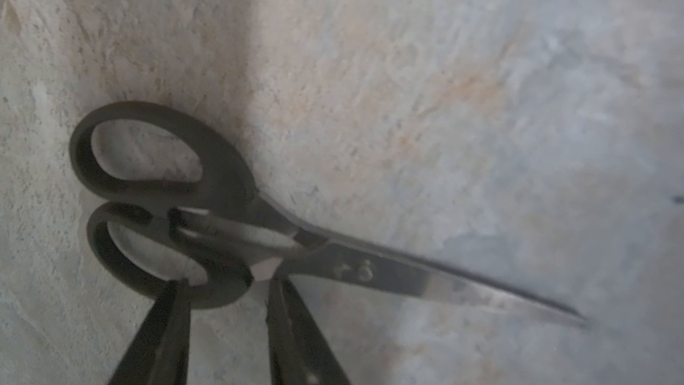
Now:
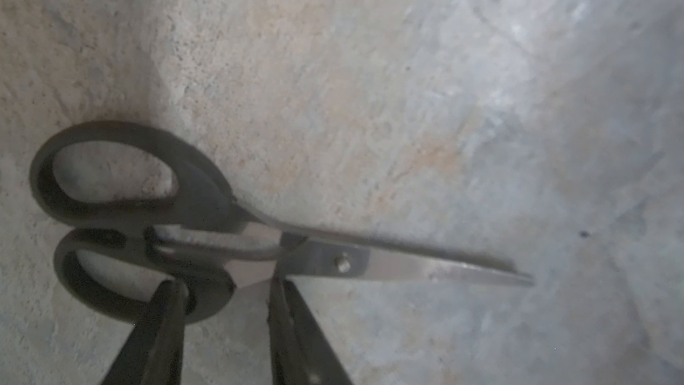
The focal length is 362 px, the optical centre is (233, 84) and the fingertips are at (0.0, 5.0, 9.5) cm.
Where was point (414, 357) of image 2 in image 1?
[444, 340]
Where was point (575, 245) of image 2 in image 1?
[667, 213]
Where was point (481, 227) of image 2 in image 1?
[531, 181]
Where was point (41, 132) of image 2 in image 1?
[67, 61]
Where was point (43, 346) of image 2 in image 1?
[71, 279]
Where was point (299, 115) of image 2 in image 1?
[310, 38]
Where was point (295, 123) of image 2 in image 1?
[306, 47]
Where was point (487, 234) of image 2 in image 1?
[539, 192]
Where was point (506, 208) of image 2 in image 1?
[565, 159]
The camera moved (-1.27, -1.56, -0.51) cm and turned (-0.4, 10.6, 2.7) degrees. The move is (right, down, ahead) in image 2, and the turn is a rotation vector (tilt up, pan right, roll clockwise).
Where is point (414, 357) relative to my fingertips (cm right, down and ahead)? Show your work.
Match in image 1: (444, 340)
Lens distortion: small
With the camera's turn undone = (444, 340) rotated by (0.4, -10.6, -2.7) degrees = (372, 307)
Parallax in y = 307 - 357 = -50 px
Pixels from centre = 307 - 84 = 223 px
Depth = (focal length · move down - pixels from centre · move ahead) / parallax = (362 · (-1.56) - 223 · (-0.51)) / (-50) = (-564.72 - (-113.73)) / (-50) = -450.99 / (-50) = 9.0 cm
Right of the camera ≈ 4.5 cm
Down from the camera ≈ 6.4 cm
From the fingertips = (right, down, depth) - fingertips = (4.5, 6.4, 9.0) - (0.0, 5.0, 9.5) = (4.5, 1.4, -0.5) cm
Would closing now pinch that exact spot? maybe
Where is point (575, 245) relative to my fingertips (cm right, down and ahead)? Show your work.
Match in image 1: (667, 213)
Lens distortion: small
With the camera's turn undone = (667, 213) rotated by (0.4, -10.6, -2.7) degrees = (536, 173)
Parallax in y = 173 - 245 = -72 px
Pixels from centre = 173 - 84 = 89 px
Depth = (focal length · move down - pixels from centre · move ahead) / parallax = (362 · (-1.56) - 89 · (-0.51)) / (-72) = (-564.72 - (-45.39)) / (-72) = -519.33 / (-72) = 7.2 cm
Right of the camera ≈ 6.9 cm
Down from the camera ≈ 3.0 cm
From the fingertips = (right, down, depth) - fingertips = (6.9, 3.0, 7.2) - (0.0, 5.0, 9.5) = (6.9, -2.0, -2.3) cm
Would closing now pinch that exact spot? no
